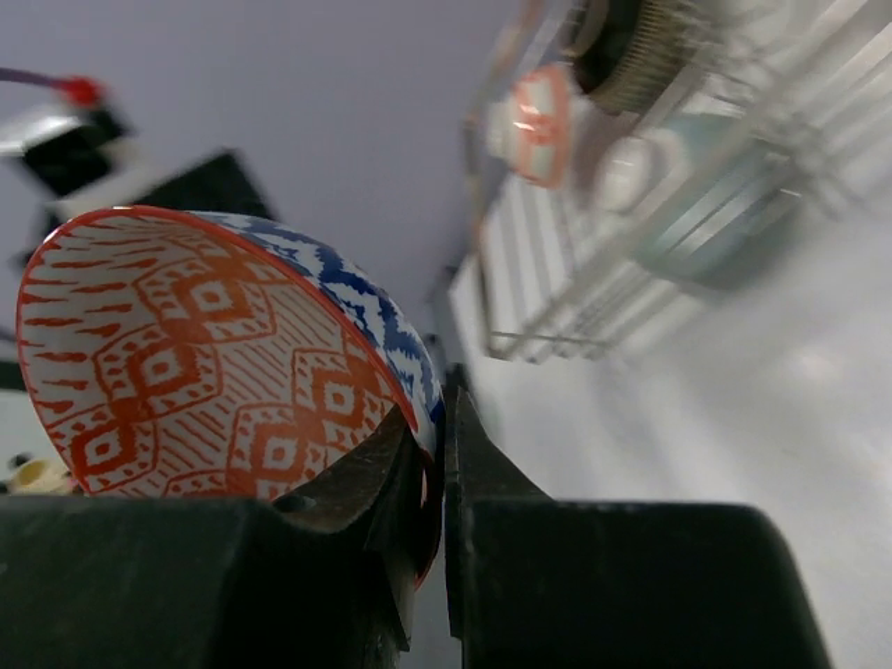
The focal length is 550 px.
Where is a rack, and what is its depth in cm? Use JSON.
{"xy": [558, 342], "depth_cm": 54.0}
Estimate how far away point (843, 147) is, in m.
0.312
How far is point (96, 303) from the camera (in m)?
0.149
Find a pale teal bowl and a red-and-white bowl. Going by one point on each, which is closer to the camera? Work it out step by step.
Pale teal bowl: pixel (697, 209), depth ~ 31.6 cm
Red-and-white bowl: pixel (537, 126), depth ~ 47.5 cm
Depths: 31.6 < 47.5
Answer: pale teal bowl
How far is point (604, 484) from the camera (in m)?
0.440
